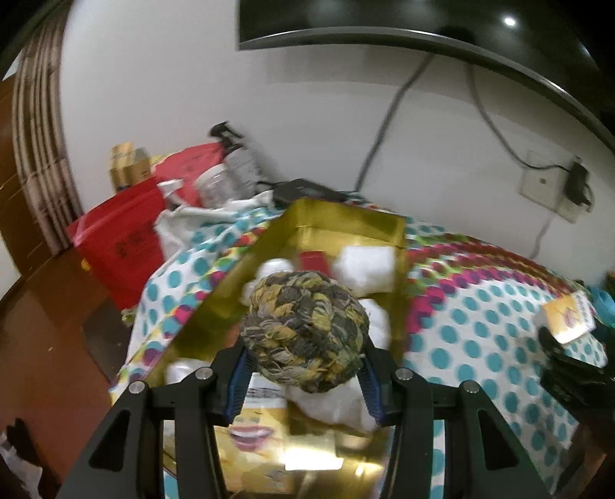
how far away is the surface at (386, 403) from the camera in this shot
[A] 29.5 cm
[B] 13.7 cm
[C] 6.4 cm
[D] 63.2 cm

C

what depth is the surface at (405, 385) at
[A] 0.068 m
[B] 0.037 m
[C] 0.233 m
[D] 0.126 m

A

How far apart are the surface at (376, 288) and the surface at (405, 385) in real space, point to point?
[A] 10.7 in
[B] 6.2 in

B

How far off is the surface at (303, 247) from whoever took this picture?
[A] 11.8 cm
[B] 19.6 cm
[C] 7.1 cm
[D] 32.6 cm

D

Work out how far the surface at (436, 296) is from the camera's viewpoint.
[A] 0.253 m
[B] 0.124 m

A

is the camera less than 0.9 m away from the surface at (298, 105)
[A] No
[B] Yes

B

